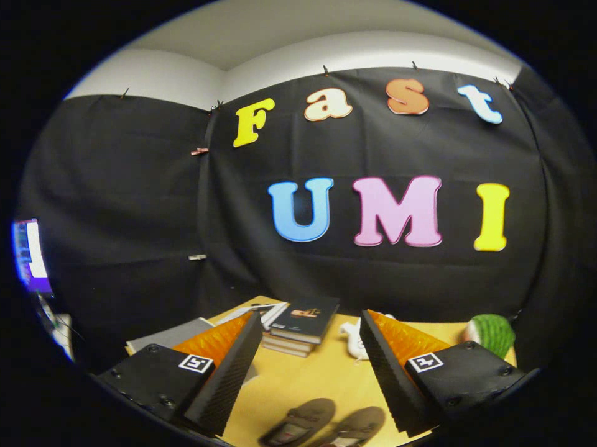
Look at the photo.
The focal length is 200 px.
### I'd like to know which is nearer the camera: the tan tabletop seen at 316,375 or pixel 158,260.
The tan tabletop seen at 316,375.

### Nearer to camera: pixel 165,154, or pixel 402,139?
Pixel 402,139.

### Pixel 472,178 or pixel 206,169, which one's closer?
Pixel 472,178.

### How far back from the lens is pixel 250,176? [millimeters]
1086mm.

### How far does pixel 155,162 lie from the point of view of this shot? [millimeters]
974mm.

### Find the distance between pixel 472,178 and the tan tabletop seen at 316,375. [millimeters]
952mm.

